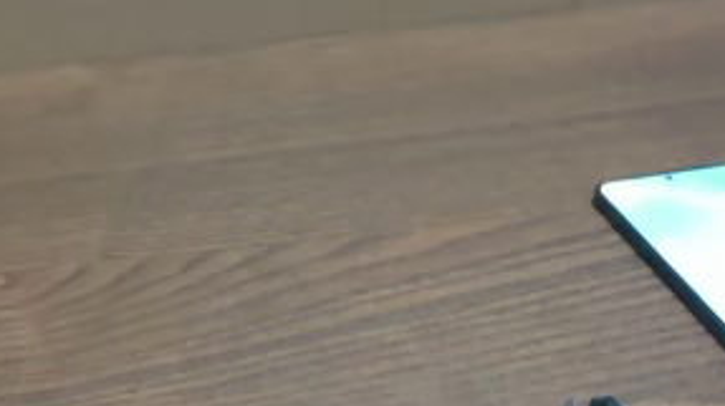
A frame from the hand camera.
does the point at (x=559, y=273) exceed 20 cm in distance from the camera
yes

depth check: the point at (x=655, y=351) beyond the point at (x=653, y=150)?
no

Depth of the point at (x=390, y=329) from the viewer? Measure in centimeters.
35.8 cm

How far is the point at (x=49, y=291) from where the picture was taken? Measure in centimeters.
37.2 cm

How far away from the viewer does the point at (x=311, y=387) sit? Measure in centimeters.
32.8 cm

